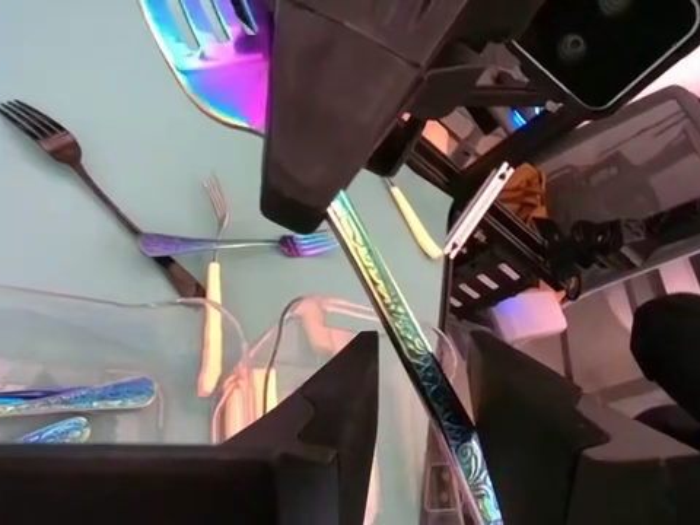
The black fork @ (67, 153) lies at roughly 373mm from the camera.
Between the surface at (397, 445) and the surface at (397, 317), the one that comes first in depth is the surface at (397, 317).
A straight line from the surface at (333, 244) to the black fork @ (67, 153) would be 253mm long.
